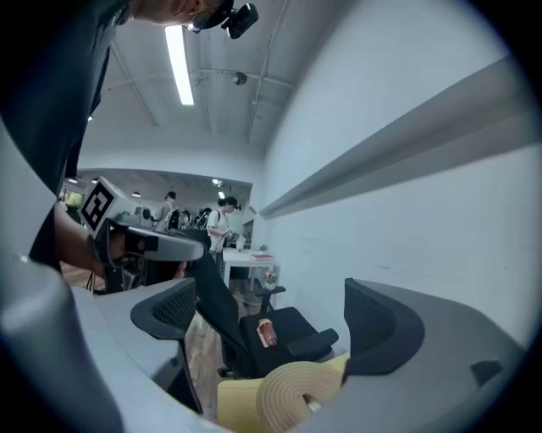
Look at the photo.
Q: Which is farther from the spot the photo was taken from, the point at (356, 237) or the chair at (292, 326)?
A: chair at (292, 326)
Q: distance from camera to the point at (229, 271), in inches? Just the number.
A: 49.4
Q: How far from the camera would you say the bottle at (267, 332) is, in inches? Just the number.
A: 23.6
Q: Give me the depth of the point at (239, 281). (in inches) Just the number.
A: 93.1
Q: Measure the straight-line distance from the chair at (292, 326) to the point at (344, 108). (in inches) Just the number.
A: 52.1
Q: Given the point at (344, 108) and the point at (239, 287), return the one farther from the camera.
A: point at (239, 287)
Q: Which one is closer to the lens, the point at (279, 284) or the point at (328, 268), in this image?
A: point at (328, 268)
